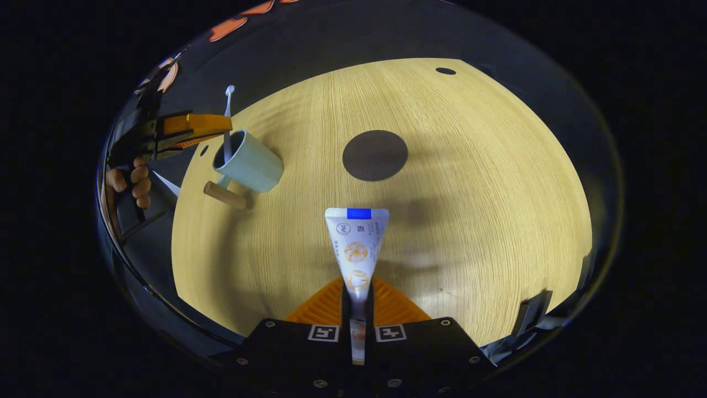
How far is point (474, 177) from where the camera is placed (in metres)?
0.188

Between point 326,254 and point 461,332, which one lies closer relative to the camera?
point 461,332

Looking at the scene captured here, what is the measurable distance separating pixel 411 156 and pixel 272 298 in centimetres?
30.0

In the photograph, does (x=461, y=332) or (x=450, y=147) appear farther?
(x=450, y=147)

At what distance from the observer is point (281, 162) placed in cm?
28.7

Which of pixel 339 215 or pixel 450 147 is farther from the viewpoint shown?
pixel 450 147

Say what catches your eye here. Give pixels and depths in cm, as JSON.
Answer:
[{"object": "white toothpaste tube", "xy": [357, 243], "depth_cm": 12.0}, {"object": "wooden handle", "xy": [225, 195], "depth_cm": 23.2}]

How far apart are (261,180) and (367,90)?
297 mm

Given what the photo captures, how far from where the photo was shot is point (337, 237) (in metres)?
0.121

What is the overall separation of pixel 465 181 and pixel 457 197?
2.9cm

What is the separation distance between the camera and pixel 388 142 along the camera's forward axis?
9.43 inches

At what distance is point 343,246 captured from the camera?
0.397ft

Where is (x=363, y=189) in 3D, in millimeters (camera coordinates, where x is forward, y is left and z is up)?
(230, -18, 39)

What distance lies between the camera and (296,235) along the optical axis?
24.0 cm

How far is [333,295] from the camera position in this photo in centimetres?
11.6

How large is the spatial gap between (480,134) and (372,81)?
274 millimetres

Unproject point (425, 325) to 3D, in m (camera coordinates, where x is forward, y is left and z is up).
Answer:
(0.066, -0.036, -0.059)

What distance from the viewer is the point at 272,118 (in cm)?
37.2
